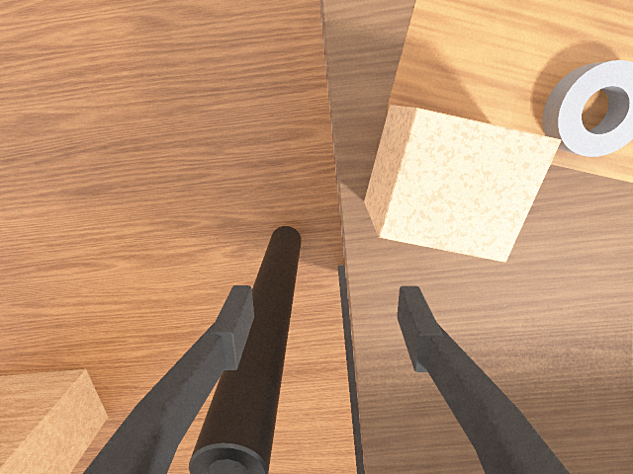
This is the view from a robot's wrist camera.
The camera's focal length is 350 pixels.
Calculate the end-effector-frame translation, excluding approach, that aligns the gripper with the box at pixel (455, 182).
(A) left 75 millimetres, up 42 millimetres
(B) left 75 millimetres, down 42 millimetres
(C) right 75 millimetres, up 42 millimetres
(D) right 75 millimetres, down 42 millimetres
C
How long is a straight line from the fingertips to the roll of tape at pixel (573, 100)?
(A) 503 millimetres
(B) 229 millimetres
B
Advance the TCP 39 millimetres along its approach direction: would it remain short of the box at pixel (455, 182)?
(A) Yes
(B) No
A
